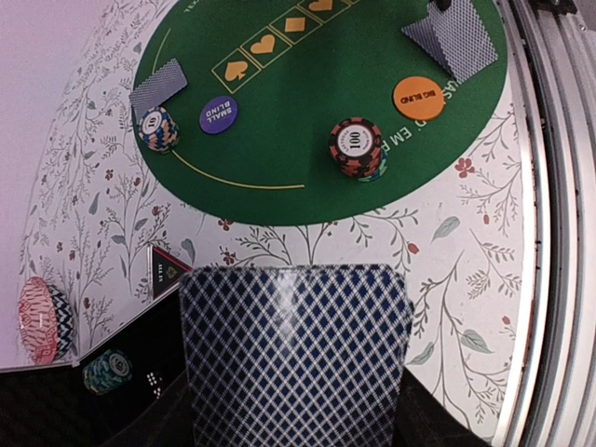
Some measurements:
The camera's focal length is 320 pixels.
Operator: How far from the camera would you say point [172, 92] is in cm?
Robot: approximately 35.4 centimetres
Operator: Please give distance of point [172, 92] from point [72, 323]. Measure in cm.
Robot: approximately 31.5 centimetres
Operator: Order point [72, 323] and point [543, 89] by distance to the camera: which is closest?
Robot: point [543, 89]
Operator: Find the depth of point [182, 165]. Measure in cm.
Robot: approximately 33.0 centimetres
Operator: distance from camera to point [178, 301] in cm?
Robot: approximately 27.4 centimetres
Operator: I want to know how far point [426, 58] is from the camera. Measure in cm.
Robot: approximately 27.5 centimetres
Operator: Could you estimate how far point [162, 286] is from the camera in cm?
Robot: approximately 30.6 centimetres
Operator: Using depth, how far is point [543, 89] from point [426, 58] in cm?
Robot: approximately 13.4 centimetres
